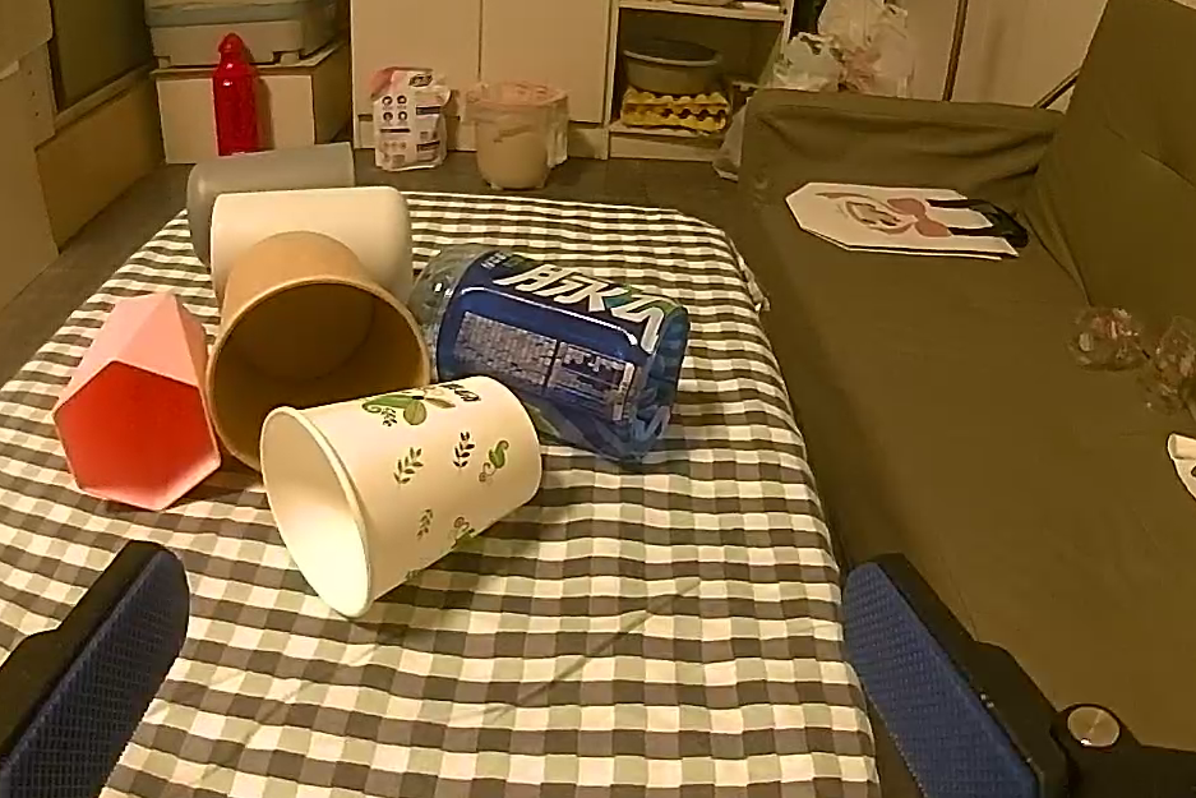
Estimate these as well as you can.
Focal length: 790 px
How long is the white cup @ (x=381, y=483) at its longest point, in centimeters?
About 9.6 cm.

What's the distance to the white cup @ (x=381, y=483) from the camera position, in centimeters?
About 22.7 cm.

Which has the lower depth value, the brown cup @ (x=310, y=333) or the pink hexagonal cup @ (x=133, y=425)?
The pink hexagonal cup.

